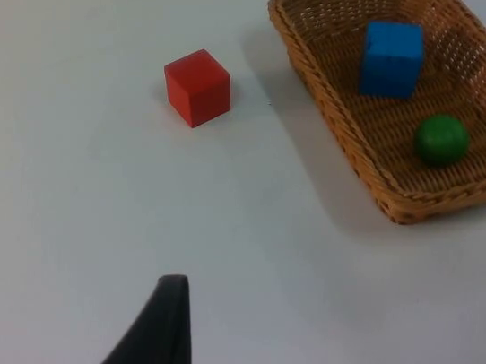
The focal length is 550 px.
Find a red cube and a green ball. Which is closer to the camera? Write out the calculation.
Red cube: at (197, 81), depth ~ 52.3 cm
Green ball: at (441, 139), depth ~ 45.9 cm
Compare the depths: 45.9 < 52.3
Answer: green ball
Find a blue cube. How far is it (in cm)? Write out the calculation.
Pixel: (393, 58)
Endpoints: (388, 97), (396, 22)
Span in pixels = sqrt((396 - 388)**2 + (97 - 22)**2) = 75 px
True span ~ 7.1 cm
Distance = focal length * true span / span in pixels = 550 * 7.1 / 75 = 52.1 cm
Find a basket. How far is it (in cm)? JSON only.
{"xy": [321, 16], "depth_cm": 59.6}
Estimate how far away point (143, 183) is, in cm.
50.4
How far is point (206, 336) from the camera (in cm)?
40.7
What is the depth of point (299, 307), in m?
0.419
